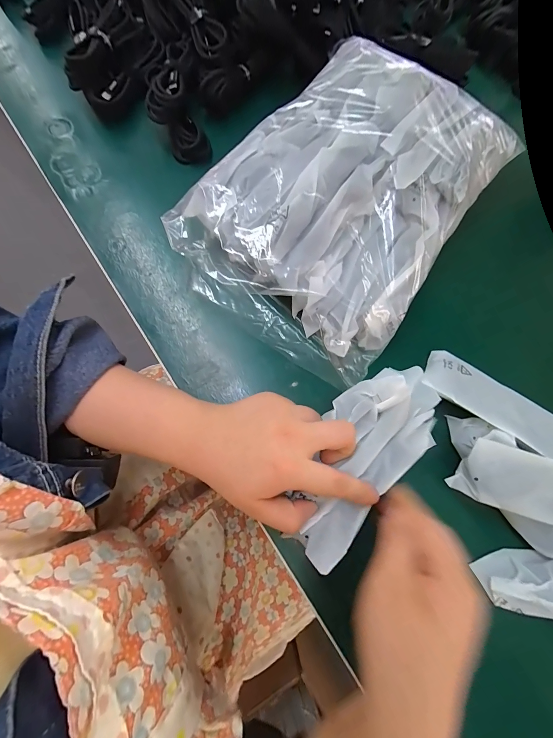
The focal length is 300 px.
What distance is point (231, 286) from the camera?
11.61 inches

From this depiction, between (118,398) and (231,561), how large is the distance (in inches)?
11.09

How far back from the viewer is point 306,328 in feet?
0.942

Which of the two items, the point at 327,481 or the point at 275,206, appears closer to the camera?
the point at 327,481

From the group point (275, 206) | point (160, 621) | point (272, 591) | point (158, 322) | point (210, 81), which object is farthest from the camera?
point (272, 591)

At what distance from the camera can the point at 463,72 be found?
332mm

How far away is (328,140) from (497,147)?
179 mm

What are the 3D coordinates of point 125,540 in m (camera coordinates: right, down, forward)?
(-0.116, 0.132, 0.232)

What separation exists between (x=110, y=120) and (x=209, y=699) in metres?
0.527

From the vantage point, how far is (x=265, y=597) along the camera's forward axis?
0.376 metres

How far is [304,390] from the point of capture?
276mm

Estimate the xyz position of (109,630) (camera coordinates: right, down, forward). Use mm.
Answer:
(-87, 136, 157)

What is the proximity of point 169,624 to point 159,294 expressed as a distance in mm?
261

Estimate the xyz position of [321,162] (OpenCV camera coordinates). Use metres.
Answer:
(0.037, -0.170, 0.249)

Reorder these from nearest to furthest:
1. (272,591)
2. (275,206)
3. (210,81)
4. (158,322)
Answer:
(275,206), (158,322), (210,81), (272,591)

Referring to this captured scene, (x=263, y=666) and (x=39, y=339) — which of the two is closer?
(x=39, y=339)

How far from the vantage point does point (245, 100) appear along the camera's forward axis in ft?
1.191

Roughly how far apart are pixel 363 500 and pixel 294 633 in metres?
0.349

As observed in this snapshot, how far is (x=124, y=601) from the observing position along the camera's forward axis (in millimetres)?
179

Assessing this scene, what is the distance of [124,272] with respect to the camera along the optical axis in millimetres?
290

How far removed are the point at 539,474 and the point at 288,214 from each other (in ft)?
0.906

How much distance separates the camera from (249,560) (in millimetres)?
372

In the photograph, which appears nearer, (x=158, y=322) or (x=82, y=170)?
(x=158, y=322)
